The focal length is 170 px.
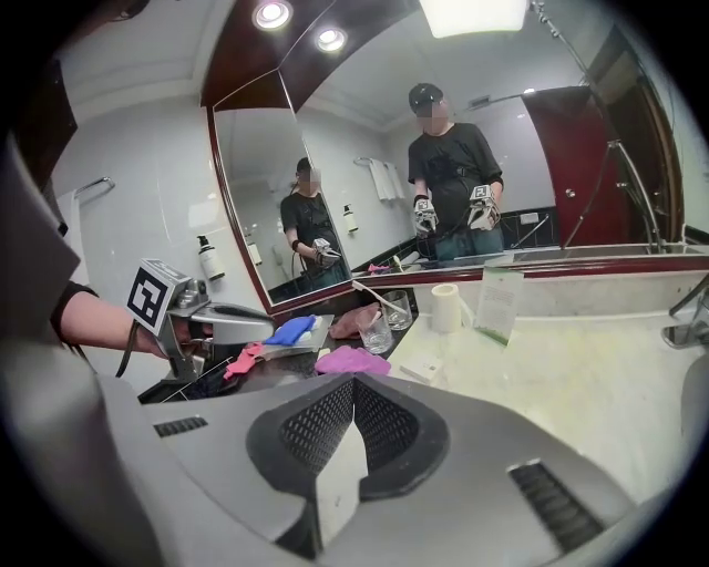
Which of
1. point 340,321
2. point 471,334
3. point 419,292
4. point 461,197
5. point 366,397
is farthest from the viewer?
point 461,197

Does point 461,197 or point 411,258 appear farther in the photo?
point 411,258

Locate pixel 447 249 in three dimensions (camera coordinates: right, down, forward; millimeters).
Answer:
(546, -236, 932)

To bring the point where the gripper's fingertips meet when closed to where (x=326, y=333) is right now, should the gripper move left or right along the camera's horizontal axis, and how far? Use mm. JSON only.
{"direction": "left", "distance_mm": 89}

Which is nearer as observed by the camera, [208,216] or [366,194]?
[208,216]

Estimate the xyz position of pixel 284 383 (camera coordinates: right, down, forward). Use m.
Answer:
(-0.189, 0.247, 0.381)

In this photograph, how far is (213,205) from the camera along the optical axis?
0.496 metres

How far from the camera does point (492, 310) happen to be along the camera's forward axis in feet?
0.962

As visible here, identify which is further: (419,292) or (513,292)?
(419,292)

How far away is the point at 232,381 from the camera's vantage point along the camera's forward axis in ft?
1.396

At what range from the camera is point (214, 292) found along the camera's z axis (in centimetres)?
51.8

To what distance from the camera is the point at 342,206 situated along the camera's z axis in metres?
1.001

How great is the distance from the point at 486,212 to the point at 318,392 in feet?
2.733

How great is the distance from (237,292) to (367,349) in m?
0.544

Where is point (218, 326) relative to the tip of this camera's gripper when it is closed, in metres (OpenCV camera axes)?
(-0.157, -0.008, 0.057)

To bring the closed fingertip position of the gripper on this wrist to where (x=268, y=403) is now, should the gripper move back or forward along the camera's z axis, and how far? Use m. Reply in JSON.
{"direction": "back", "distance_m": 0.048}

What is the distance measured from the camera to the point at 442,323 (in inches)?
14.71

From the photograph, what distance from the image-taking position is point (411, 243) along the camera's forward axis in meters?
1.709

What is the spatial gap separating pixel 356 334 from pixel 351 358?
113 millimetres

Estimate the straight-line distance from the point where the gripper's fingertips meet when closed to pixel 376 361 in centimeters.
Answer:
23.6

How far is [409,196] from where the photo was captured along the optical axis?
163.4 centimetres

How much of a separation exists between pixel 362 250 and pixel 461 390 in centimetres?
100.6

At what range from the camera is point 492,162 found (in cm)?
58.8

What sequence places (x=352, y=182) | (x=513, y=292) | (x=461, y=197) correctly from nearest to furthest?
(x=513, y=292) < (x=461, y=197) < (x=352, y=182)

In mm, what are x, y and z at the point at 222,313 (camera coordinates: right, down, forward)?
(-199, 37, 207)

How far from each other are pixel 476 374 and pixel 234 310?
0.420 metres
